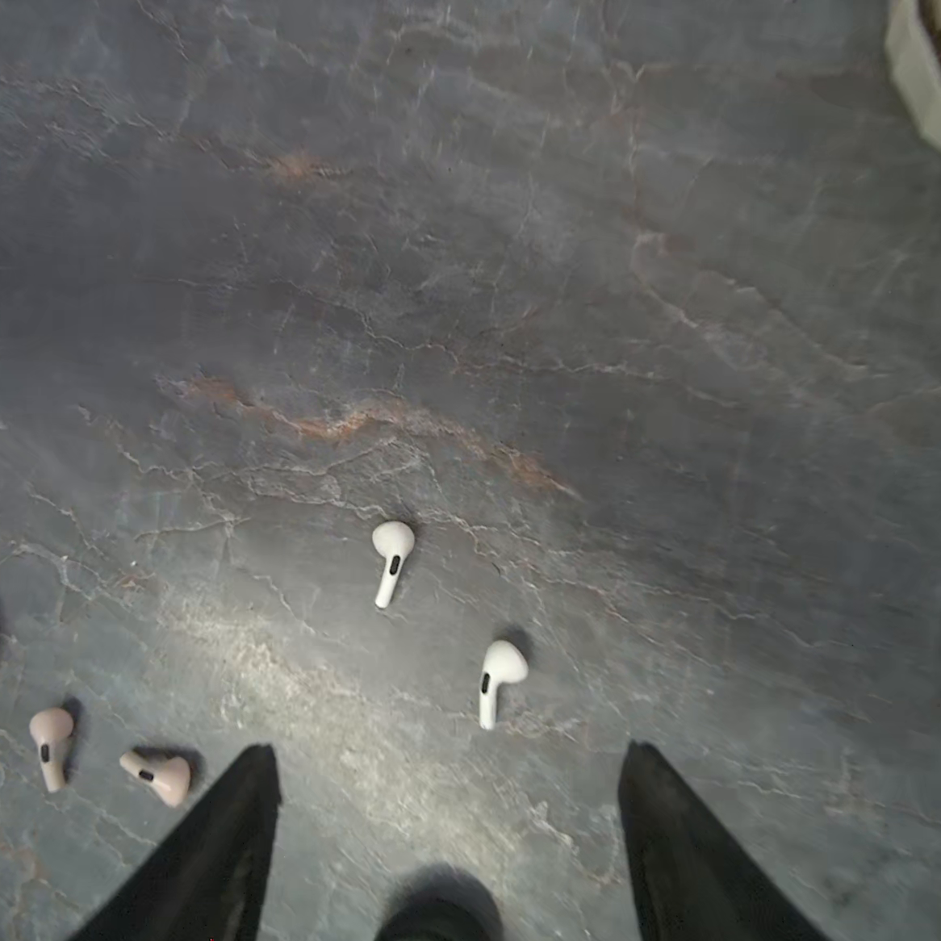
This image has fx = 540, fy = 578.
<question>How far in the gripper's pointing direction does the white earbud seen at <501, 660> lie beyond the fingertips?</question>
<answer>Approximately 9.2 centimeters.</answer>
<question>Tell me the sideways offset of the white earbud seen at <501, 660> relative to the end effector.</question>
<answer>Right by 2.1 centimeters.</answer>
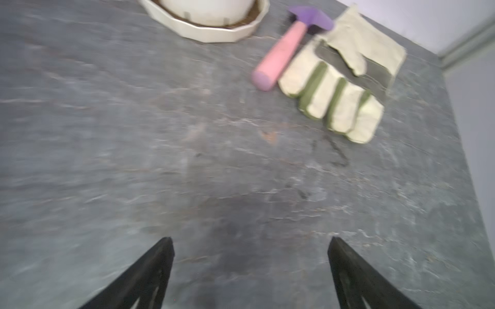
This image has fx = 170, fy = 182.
<question>How far in the gripper's pointing direction does the work glove lie beyond the fingertips?</question>
<answer>Approximately 19.1 centimeters.</answer>
<question>Tell me the sideways offset of the work glove relative to the end effector.</question>
<answer>Right by 12.0 centimeters.</answer>
